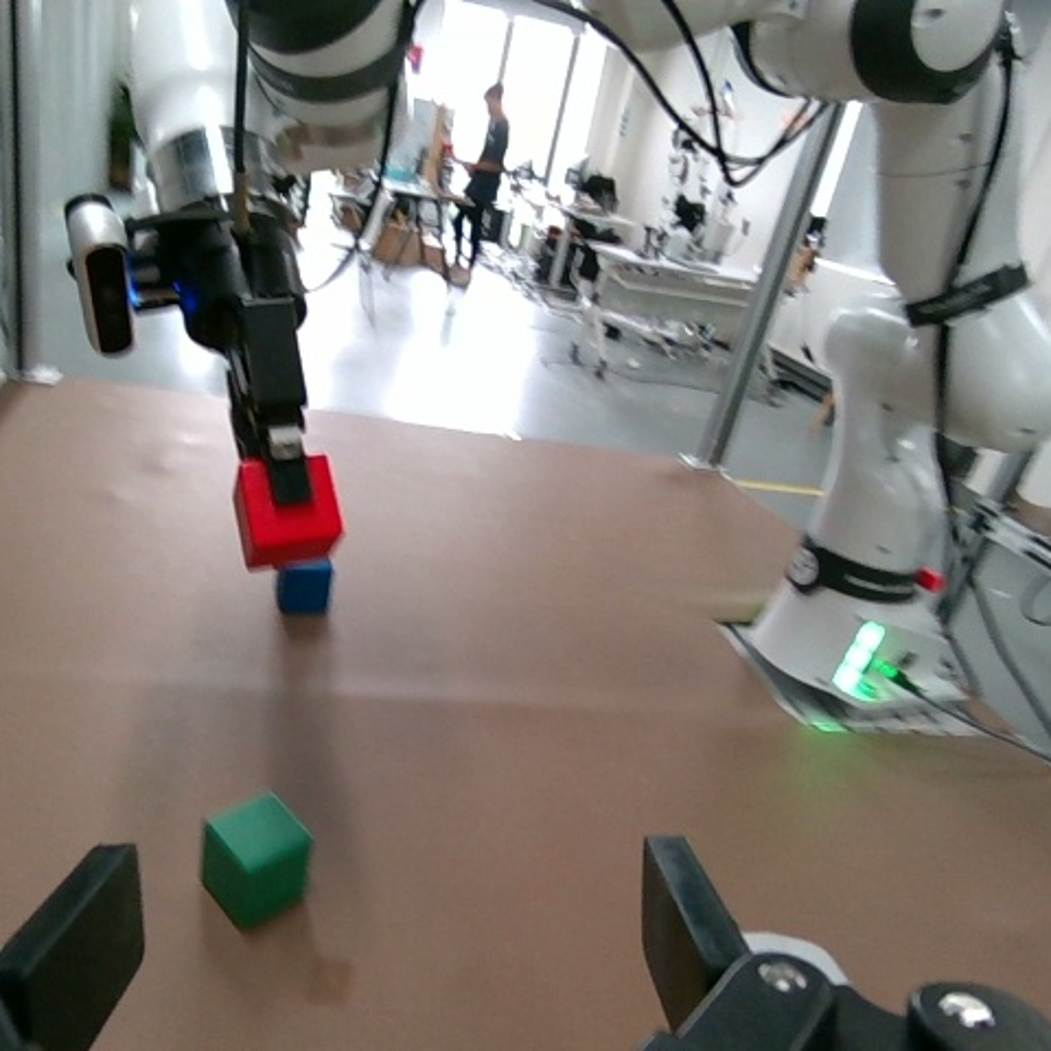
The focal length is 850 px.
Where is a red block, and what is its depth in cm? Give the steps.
Pixel: (303, 530)
Opposite edges: (236, 518), (335, 499)
Apparent span = √((335 − 236)² + (518 − 499)²) = 101 px
Actual span ≈ 6.1 cm
Depth = focal length × actual span / apparent span = 850 × 6.1 / 101 = 51.3 cm
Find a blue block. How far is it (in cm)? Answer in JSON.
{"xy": [303, 585], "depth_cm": 82.8}
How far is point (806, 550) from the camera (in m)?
0.880
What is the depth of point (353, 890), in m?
0.550
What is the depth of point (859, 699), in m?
0.836
